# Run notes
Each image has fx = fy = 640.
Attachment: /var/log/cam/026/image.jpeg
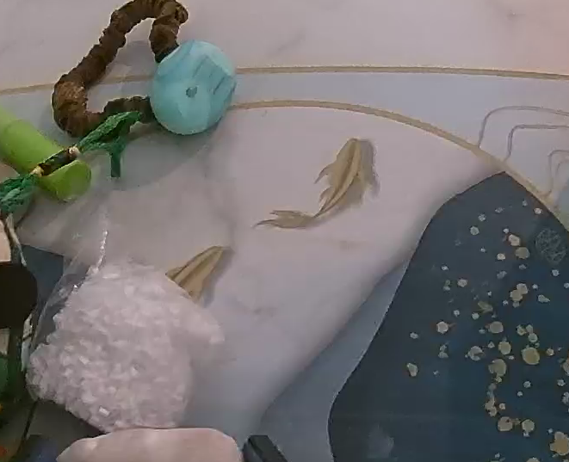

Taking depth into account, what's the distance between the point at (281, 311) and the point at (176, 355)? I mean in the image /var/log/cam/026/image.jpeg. ~0.041 m
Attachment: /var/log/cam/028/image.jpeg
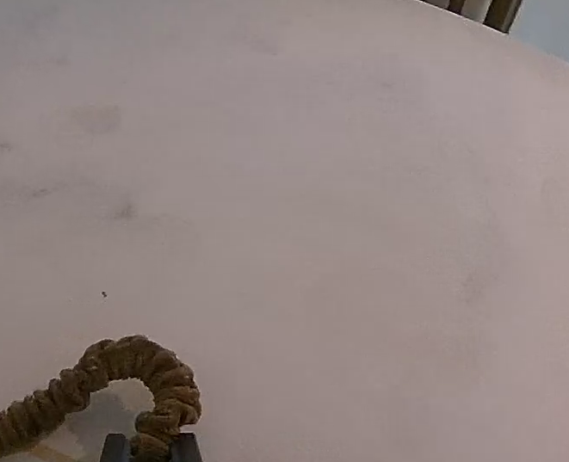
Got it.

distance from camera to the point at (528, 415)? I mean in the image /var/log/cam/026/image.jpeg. ~0.176 m
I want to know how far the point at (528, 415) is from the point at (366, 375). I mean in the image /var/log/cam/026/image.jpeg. ~0.052 m
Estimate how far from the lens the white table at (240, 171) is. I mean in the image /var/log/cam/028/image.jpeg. ~0.237 m
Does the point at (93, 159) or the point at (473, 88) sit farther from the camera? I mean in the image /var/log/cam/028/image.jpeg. the point at (473, 88)
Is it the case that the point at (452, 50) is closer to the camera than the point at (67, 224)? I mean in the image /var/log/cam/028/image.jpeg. nope
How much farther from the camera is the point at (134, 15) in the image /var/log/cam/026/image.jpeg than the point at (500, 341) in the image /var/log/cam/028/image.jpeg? 0.063 m
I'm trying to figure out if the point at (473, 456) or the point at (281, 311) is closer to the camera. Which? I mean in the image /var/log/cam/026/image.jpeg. the point at (473, 456)
